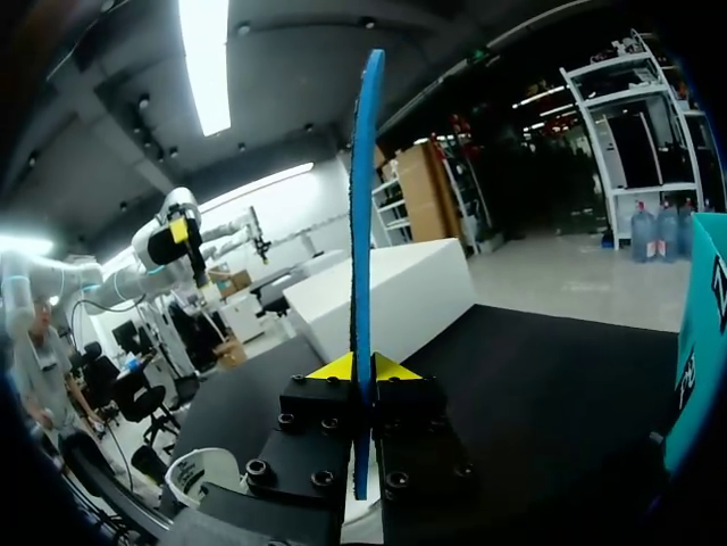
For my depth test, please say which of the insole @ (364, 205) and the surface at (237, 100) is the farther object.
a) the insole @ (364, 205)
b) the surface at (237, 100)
b
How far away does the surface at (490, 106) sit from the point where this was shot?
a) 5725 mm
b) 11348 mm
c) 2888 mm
c
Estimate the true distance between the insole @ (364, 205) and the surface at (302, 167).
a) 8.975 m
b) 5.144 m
b
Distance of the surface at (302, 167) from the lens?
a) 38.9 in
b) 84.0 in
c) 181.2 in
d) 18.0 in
c
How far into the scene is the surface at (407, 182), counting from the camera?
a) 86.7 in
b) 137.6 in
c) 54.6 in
b
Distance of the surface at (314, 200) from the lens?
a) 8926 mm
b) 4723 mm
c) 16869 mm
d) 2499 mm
b
